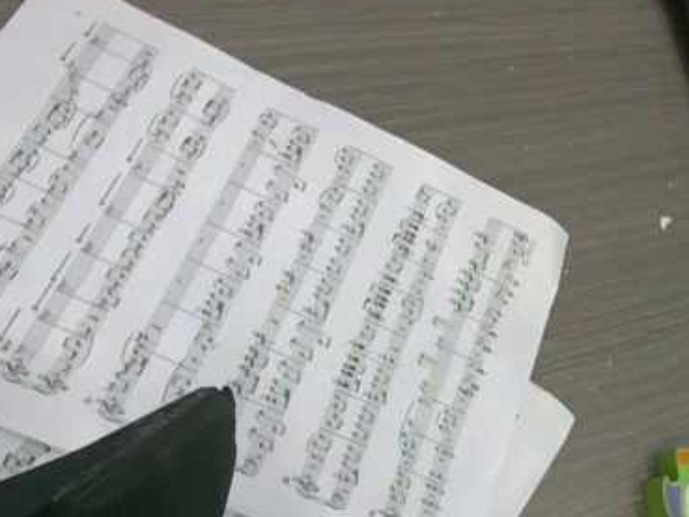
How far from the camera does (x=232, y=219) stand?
0.40 metres

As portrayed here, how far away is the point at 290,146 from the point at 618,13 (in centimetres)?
25.2

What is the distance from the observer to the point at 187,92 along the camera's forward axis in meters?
0.42

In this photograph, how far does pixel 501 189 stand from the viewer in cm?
44.6

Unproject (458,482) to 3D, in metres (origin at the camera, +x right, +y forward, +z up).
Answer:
(0.054, 0.370, -0.105)

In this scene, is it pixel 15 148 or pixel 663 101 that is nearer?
pixel 15 148

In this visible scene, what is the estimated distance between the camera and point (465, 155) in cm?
44.8

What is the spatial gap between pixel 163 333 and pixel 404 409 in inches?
4.48

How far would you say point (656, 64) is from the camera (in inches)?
20.15

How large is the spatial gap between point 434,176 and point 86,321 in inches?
7.16

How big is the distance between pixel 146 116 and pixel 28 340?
119mm

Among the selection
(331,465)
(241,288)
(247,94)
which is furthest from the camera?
(247,94)

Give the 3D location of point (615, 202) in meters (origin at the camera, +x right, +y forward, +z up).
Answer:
(0.160, 0.462, 0.034)

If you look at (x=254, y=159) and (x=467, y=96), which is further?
(x=467, y=96)

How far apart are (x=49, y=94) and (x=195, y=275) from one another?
0.11 m

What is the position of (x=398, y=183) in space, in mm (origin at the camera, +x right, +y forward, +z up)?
(29, 423, 38)

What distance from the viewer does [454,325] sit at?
15.90 inches

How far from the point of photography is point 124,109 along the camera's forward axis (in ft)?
1.34

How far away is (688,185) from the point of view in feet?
1.58

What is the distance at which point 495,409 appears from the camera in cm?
38.9

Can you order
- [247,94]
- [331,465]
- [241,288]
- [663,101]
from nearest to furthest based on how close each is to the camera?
[331,465]
[241,288]
[247,94]
[663,101]

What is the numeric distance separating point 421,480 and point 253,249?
0.14 metres
